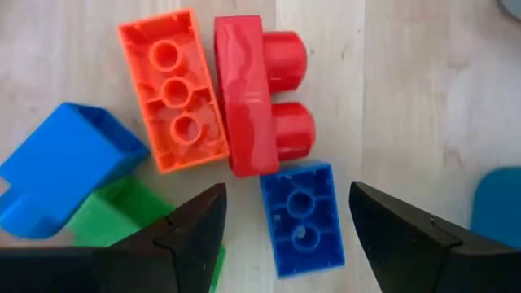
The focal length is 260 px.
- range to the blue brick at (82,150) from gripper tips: 8.5 cm
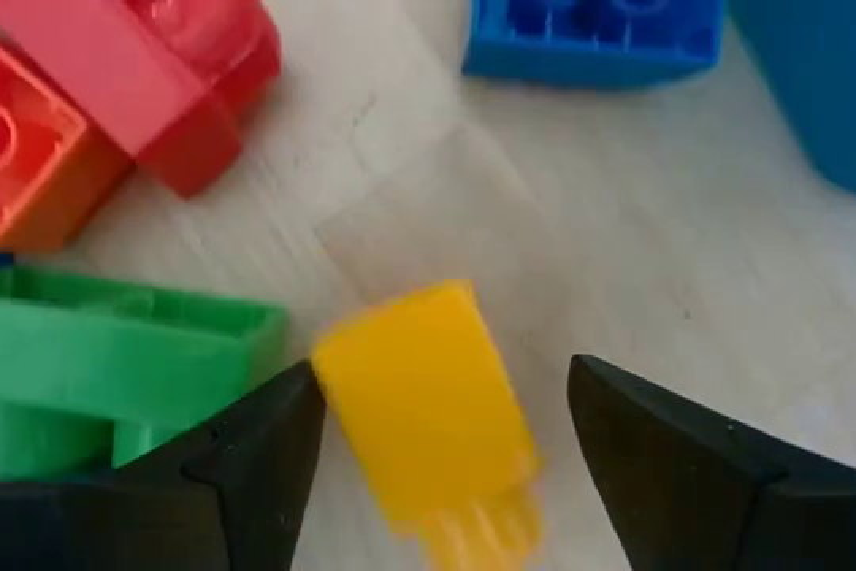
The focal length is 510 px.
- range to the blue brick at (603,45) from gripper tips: 7.4 cm
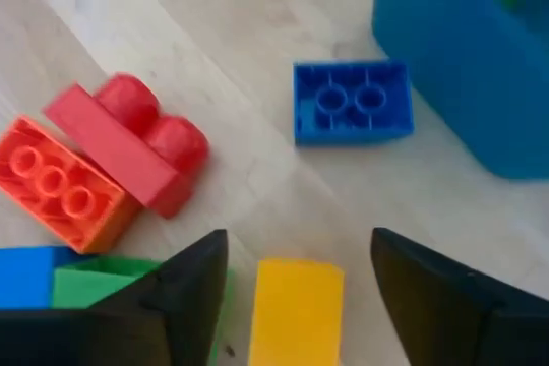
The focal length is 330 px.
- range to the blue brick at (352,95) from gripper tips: 7.6 cm
